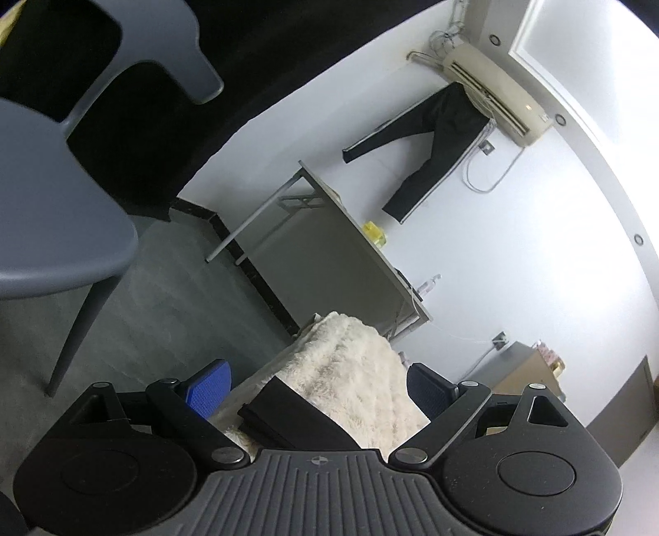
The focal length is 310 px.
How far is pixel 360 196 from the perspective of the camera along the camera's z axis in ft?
6.096

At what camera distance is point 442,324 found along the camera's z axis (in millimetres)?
1763

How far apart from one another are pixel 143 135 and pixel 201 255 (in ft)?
2.572

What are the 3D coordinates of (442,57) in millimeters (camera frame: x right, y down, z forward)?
(898, -1711, 1619)

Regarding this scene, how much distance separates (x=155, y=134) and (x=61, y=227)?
1.083 meters

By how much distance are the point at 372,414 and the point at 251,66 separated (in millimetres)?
1345

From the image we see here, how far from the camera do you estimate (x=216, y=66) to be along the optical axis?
3.100 feet

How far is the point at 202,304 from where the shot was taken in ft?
4.413

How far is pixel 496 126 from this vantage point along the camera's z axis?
163.6 centimetres

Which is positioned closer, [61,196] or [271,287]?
[61,196]

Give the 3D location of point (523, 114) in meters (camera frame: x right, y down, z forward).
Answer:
(1.347, -1.171, 1.440)

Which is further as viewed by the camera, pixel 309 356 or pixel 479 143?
pixel 479 143

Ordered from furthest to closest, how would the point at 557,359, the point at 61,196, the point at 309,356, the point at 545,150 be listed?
the point at 545,150 → the point at 557,359 → the point at 309,356 → the point at 61,196

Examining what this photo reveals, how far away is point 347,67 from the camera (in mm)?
1550

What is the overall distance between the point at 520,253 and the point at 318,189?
1.316 metres

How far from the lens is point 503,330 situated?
1676 mm

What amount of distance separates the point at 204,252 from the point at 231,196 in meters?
0.562

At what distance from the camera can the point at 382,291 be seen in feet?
6.029

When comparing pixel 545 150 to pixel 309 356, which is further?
pixel 545 150

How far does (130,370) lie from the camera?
0.766 meters

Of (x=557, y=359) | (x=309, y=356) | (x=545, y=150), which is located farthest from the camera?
(x=545, y=150)

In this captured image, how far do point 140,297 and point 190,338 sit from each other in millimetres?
252

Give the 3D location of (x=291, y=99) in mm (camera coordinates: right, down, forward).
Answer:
(-160, -1155, 1588)
